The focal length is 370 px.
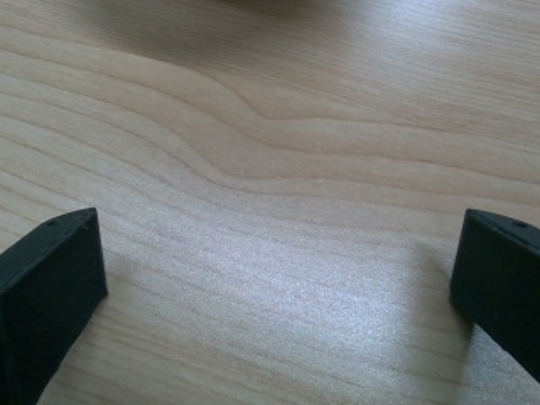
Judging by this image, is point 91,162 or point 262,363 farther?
point 91,162

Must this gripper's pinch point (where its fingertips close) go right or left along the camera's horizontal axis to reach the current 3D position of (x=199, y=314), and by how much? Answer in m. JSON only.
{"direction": "left", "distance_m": 0.019}

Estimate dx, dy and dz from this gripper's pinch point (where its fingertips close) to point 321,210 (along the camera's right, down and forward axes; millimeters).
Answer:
(14, -4, -3)

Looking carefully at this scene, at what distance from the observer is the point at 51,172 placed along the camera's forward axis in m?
0.109

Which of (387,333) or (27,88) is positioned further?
(27,88)

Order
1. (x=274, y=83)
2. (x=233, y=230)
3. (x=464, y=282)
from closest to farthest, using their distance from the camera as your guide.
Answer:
(x=464, y=282), (x=233, y=230), (x=274, y=83)

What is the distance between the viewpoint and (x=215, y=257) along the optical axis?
0.101 metres

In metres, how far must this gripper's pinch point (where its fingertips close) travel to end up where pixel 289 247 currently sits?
0.012

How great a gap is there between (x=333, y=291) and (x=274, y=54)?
89 millimetres

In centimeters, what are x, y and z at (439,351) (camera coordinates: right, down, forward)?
(4.2, 3.7, 9.5)

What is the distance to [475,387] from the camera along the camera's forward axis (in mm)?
92

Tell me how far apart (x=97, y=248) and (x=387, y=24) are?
13.5 cm

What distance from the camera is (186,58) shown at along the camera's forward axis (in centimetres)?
13.4

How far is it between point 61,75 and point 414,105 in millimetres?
126

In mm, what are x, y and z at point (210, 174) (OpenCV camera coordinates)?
(-19, -9, 113)

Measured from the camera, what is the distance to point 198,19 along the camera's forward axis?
0.472 feet

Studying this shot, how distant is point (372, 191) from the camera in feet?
0.373

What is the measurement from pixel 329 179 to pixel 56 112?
0.094 metres

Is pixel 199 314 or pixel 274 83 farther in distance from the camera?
pixel 274 83

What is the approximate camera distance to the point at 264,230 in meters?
0.105

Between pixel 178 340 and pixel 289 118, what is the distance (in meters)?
0.077

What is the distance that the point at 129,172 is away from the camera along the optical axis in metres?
0.111

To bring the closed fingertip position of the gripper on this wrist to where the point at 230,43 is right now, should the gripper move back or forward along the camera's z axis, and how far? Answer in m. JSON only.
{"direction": "forward", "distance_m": 0.026}

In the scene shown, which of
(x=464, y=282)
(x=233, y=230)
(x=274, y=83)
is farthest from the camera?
(x=274, y=83)

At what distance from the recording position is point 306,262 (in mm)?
102

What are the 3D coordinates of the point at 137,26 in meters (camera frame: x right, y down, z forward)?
(-0.052, -0.070, 0.140)

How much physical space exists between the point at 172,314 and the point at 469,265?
7.1cm
